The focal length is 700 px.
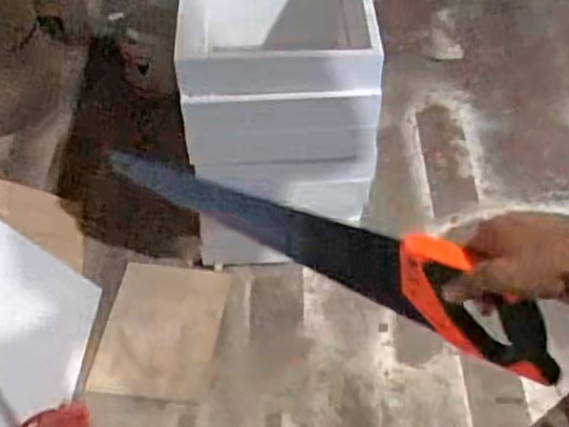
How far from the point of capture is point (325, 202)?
5.066 ft

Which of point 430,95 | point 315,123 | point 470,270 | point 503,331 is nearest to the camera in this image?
point 470,270

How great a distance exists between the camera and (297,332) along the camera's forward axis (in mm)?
1647

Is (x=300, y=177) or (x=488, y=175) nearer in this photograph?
(x=300, y=177)

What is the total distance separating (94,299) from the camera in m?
1.687

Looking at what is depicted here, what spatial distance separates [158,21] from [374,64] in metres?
1.361

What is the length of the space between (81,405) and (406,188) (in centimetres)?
100.3

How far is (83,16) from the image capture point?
96.92 inches

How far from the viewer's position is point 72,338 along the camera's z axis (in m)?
1.651

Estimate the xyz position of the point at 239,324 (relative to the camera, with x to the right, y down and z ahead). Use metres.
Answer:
(-0.104, 0.255, 1.627)

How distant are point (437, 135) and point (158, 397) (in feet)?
3.495

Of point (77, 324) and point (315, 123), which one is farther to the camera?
point (77, 324)

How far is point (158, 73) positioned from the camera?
2.466m

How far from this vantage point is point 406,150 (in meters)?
2.013

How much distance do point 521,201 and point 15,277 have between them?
1.276m

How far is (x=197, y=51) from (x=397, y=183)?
70.0cm

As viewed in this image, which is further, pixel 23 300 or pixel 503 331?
pixel 23 300

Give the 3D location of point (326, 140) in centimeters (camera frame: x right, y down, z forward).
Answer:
(8.2, -14.4, 139.4)

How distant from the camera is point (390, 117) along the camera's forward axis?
2.154m

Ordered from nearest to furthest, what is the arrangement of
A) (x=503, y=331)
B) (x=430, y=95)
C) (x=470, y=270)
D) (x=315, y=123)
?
(x=470, y=270), (x=503, y=331), (x=315, y=123), (x=430, y=95)

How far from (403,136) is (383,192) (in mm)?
210

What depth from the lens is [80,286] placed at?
167.5 centimetres

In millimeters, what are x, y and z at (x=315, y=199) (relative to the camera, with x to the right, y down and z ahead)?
(67, -31, 1527)
